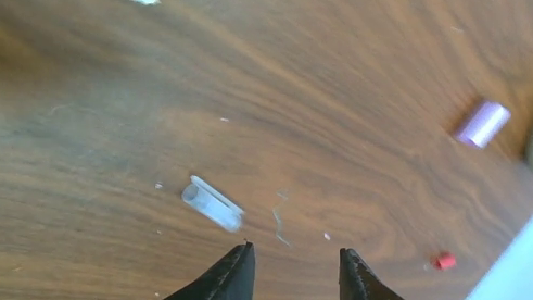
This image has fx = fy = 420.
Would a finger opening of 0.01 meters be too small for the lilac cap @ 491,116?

yes

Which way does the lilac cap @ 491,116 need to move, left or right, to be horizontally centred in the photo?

left

